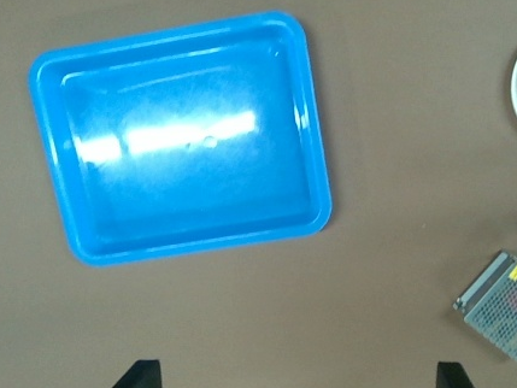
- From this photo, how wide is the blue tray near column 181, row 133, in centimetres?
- 33.2 centimetres
